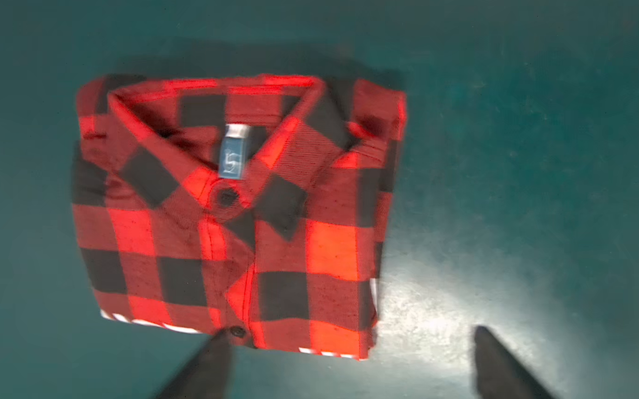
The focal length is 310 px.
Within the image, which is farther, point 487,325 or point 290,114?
point 487,325

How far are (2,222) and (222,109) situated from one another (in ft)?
1.057

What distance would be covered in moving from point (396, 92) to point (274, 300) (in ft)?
0.573

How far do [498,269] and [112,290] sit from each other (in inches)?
12.40

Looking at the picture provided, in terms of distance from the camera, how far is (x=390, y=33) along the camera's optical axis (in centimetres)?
22.9

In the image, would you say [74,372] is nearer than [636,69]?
No

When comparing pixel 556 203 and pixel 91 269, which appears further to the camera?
pixel 91 269

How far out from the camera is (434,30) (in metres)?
0.219

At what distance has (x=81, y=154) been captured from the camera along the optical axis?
0.270 m

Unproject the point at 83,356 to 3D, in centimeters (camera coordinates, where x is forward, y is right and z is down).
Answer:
(37.9, -25.0, 15.6)

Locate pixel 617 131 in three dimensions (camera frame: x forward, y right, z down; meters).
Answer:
(0.194, 0.209, -0.044)

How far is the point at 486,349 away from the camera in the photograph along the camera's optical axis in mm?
88

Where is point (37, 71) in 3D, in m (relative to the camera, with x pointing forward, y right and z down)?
(0.335, -0.277, -0.121)

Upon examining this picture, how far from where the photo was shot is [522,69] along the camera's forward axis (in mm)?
206

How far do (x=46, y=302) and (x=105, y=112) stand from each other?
0.810 feet

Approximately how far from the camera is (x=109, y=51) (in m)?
0.306

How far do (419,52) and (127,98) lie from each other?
224mm

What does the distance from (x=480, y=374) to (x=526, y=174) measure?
17.7cm

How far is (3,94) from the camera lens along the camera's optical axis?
1.155ft

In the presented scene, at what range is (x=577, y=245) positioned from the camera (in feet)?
0.703

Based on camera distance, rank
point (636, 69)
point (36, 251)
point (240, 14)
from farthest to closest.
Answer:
1. point (36, 251)
2. point (240, 14)
3. point (636, 69)

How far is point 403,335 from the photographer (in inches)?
10.48

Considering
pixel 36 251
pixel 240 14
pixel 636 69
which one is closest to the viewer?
pixel 636 69
